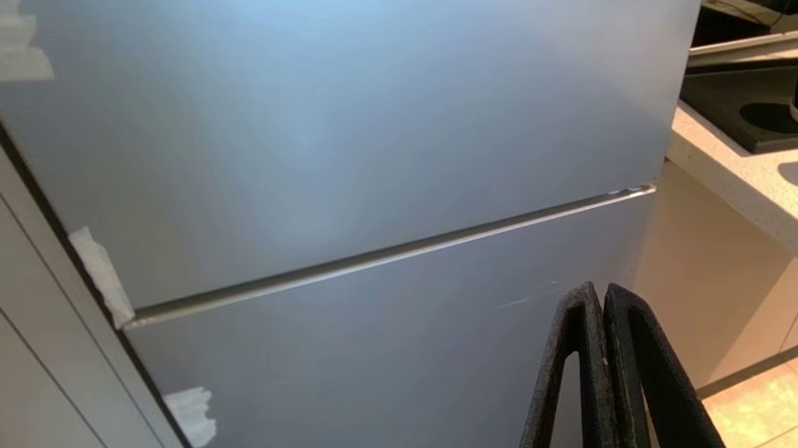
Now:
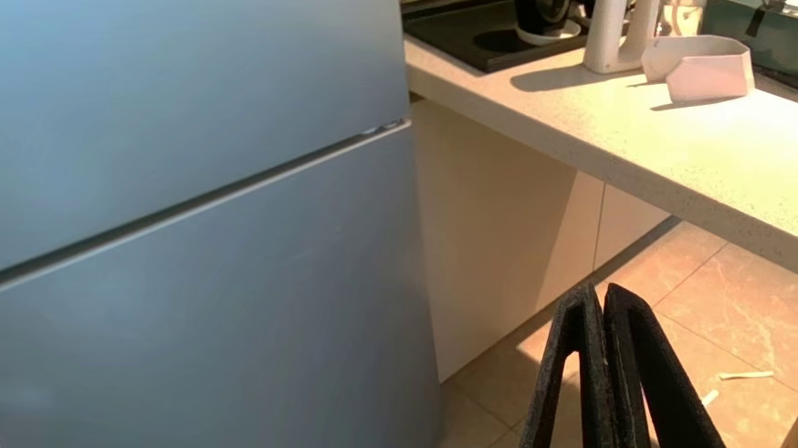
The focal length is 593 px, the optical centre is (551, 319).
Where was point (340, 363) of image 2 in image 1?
[513, 406]
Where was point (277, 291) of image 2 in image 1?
[479, 332]
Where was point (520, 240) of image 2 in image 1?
[717, 311]
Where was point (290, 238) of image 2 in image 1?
[507, 285]
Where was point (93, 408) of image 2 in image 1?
[294, 409]
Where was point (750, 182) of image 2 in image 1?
out of view
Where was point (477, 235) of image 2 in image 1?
[676, 301]
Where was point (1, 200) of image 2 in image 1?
[278, 218]
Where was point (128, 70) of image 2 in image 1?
[415, 112]
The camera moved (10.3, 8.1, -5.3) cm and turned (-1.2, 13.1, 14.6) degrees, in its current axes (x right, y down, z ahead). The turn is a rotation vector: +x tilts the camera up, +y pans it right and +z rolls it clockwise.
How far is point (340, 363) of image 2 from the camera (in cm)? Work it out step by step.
In image 1: (513, 406)
Lens distortion: small
Without the rotation = (513, 406) rotated by (1.2, -13.1, -14.6) degrees = (397, 421)
Disparity in y = 421 − 363 = 58 px
Pixels from centre = 421 − 319 = 102 px
Depth = (focal length × move down − pixels from centre × move ahead) / disparity = (593 × 8.1 − 102 × (-5.3)) / 58 = (4803.3 − (-540.6)) / 58 = 5343.9 / 58 = 92.1 cm
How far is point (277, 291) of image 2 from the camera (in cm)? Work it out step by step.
In image 1: (479, 332)
Lens distortion: small
Without the rotation = (479, 332) rotated by (1.2, -13.1, -14.6) degrees = (341, 357)
Disparity in y = 357 − 291 = 66 px
Pixels from centre = 357 − 319 = 38 px
Depth = (focal length × move down − pixels from centre × move ahead) / disparity = (593 × 8.1 − 38 × (-5.3)) / 66 = (4803.3 − (-201.4)) / 66 = 5004.7 / 66 = 75.8 cm
